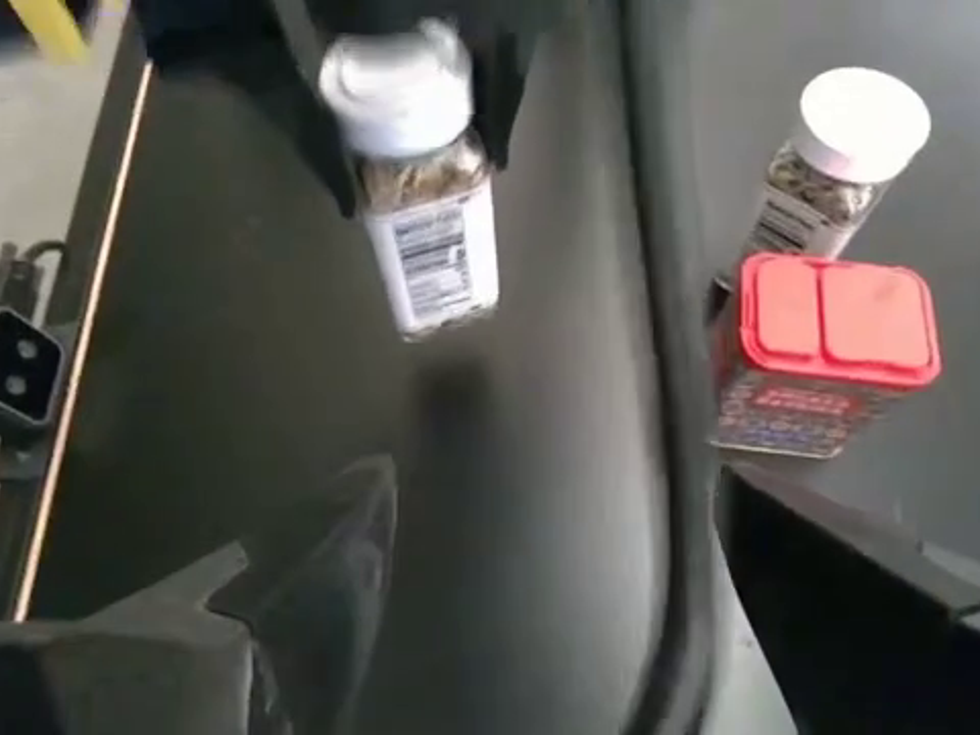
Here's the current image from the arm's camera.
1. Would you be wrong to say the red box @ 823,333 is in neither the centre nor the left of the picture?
No
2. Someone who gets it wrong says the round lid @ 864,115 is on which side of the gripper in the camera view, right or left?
Left
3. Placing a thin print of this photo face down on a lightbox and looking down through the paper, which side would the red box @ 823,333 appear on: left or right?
Left
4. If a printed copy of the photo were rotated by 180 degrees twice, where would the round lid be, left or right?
Right
